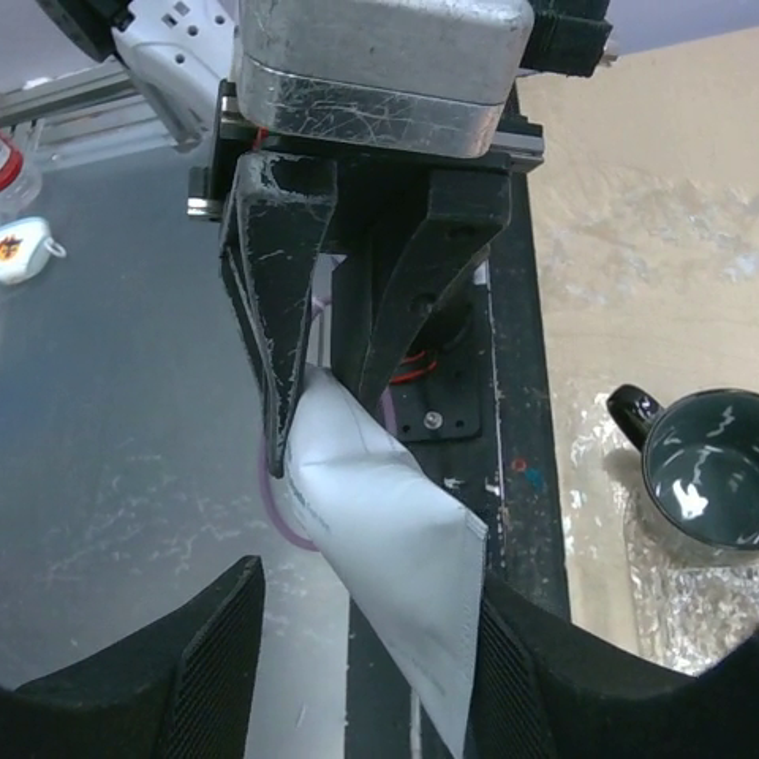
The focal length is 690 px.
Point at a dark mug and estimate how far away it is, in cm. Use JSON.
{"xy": [732, 451], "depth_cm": 43.7}
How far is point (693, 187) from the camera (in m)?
0.537
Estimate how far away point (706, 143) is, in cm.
55.0
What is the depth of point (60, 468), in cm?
60.2
